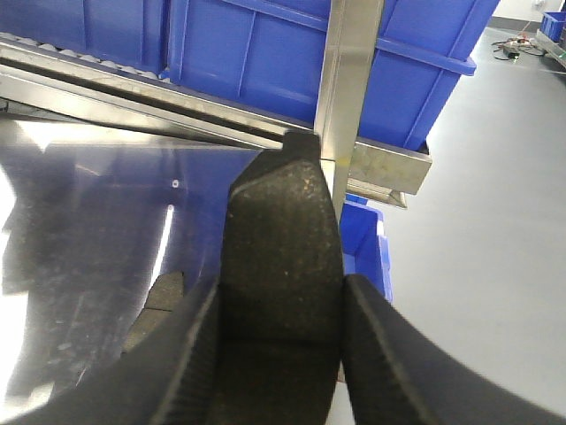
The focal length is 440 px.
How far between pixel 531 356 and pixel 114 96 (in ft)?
4.668

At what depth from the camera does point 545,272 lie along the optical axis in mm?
1699

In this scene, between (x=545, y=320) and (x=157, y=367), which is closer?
(x=157, y=367)

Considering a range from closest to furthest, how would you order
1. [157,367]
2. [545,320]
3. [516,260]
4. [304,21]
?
[157,367] → [304,21] → [545,320] → [516,260]

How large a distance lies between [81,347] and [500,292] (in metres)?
1.579

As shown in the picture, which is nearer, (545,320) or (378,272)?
(378,272)

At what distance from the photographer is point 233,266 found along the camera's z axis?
0.118 m

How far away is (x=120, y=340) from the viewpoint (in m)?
0.373

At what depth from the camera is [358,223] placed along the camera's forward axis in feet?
4.062

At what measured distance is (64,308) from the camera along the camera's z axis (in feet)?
1.285

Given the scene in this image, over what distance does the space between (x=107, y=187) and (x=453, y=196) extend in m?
1.835

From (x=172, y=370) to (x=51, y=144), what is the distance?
0.627 m

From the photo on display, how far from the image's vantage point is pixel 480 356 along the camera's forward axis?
4.504 ft

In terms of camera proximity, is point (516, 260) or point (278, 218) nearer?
point (278, 218)

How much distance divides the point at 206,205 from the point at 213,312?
1.444 feet

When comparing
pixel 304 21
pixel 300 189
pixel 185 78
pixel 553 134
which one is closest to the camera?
pixel 300 189

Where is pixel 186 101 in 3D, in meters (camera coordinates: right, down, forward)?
(-0.151, -0.155, 0.692)

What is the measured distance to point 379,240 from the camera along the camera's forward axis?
3.781 ft

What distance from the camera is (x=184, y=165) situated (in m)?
0.607

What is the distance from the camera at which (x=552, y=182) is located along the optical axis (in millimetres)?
2239

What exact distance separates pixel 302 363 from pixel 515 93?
358.8 centimetres

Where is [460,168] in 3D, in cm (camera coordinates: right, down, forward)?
(92.7, -15.8, 228.1)

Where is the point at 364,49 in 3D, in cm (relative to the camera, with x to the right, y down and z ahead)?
(10.5, -19.1, 55.8)
